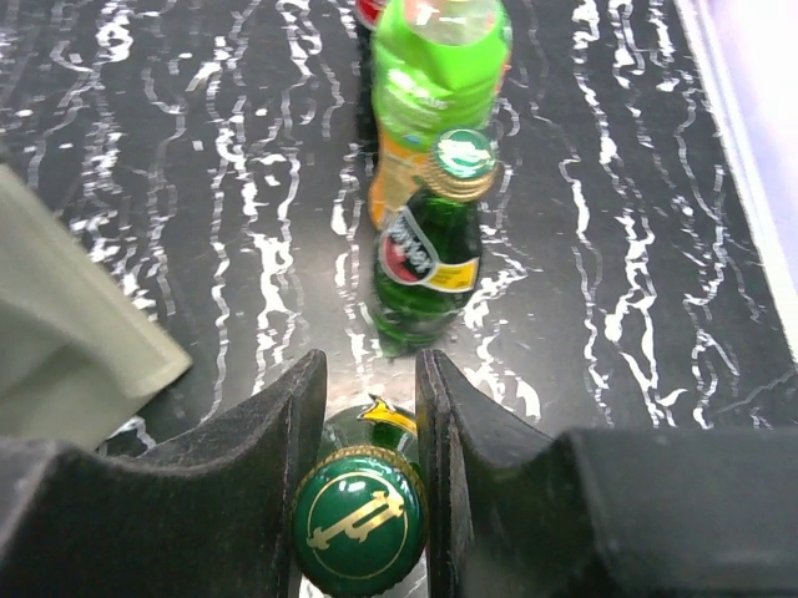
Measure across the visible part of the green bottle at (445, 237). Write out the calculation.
True size ≈ 4.8 cm
Edge pixels: (387, 228), (481, 243)
Apparent size = sqrt((481 - 387)^2 + (243 - 228)^2) = 95 px
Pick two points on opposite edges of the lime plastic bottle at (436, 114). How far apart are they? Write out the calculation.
True size ≈ 6.0 cm
Edge pixels: (375, 113), (489, 115)
Apparent size = sqrt((489 - 375)^2 + (115 - 113)^2) = 114 px
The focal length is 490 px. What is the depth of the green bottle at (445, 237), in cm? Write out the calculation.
Distance from the camera = focal length * true size / apparent size = 490 * 4.8 / 95 = 24.8 cm
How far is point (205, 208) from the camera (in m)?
0.378
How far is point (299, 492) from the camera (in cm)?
9.8
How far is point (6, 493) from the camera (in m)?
0.031
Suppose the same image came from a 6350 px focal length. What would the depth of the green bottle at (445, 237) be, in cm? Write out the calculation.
Distance from the camera = focal length * true size / apparent size = 6350 * 4.8 / 95 = 320.8 cm
